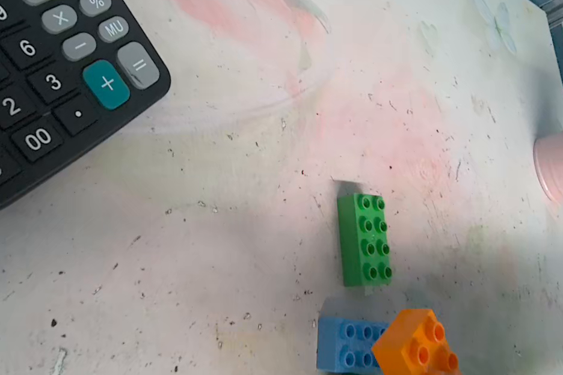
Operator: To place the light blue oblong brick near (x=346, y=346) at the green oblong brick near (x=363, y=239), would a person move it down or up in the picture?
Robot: up
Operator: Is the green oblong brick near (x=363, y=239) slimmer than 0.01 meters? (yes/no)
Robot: no
